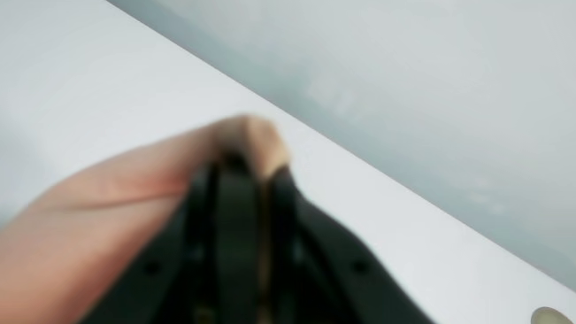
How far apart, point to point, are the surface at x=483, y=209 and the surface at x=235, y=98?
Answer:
34.7cm
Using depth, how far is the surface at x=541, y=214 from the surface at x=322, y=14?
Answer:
35.9cm
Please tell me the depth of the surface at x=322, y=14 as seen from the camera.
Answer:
57.0cm
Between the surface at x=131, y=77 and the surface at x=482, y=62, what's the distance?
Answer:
36.4cm
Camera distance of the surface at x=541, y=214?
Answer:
61.3cm
